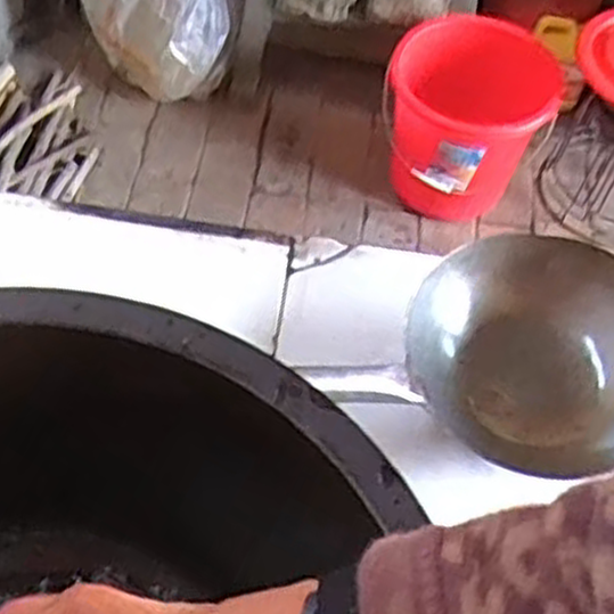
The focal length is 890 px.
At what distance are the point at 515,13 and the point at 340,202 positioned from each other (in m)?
0.607

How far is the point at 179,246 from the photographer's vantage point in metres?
0.765

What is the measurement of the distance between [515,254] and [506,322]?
0.180 ft

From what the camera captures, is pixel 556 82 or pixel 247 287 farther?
pixel 556 82

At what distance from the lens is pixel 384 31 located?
65.00 inches

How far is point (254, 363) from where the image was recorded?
578 millimetres

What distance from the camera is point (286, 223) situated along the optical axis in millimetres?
1654

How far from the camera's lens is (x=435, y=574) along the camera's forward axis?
38.5 cm

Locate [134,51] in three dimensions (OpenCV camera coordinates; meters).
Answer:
(-0.327, -0.484, 1.671)

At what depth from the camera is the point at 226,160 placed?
5.437 feet

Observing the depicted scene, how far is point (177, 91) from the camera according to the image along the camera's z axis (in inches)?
67.37

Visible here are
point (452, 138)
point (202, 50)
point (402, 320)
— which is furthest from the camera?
point (202, 50)

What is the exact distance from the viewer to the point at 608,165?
1.670 metres

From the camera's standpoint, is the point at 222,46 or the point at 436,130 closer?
the point at 436,130

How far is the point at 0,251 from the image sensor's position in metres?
0.764

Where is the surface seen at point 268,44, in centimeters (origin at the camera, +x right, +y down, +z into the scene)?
(-7.4, -50.0, 168.9)

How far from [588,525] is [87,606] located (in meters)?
0.239

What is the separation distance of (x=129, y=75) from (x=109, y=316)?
1.258m

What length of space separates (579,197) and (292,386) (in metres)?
1.294

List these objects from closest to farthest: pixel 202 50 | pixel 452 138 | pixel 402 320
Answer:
pixel 402 320
pixel 452 138
pixel 202 50

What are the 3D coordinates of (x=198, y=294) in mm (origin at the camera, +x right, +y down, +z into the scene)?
(-95, -11, 775)

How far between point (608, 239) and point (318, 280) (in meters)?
1.070

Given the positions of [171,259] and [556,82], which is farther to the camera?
[556,82]
